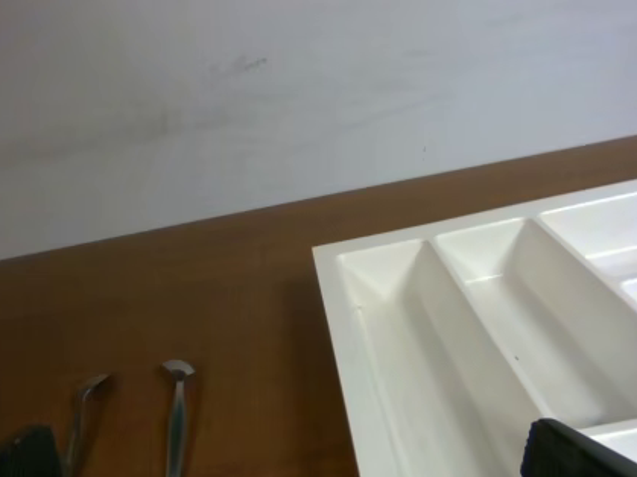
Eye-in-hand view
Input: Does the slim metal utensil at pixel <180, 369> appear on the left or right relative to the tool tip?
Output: Left
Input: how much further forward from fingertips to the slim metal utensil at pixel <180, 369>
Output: 24.5 cm
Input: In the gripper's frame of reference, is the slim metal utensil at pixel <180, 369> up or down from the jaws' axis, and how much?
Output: Down by 16.6 cm
